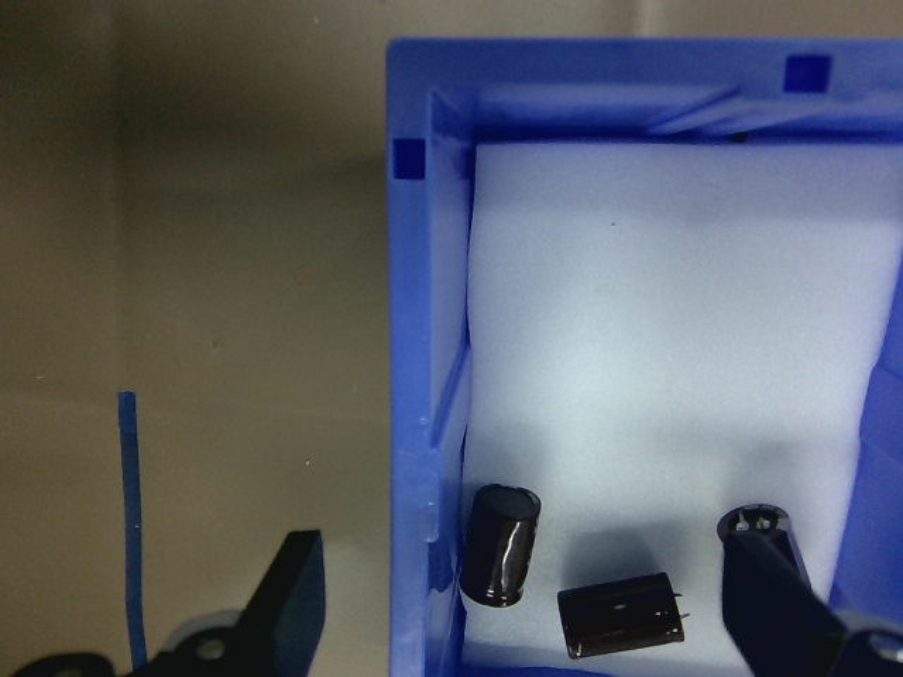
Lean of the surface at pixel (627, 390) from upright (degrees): 89 deg
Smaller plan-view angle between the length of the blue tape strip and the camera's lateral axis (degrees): 85 deg
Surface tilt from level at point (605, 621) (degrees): 37 deg
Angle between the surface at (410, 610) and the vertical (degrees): 87 deg
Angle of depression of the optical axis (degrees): 76 deg
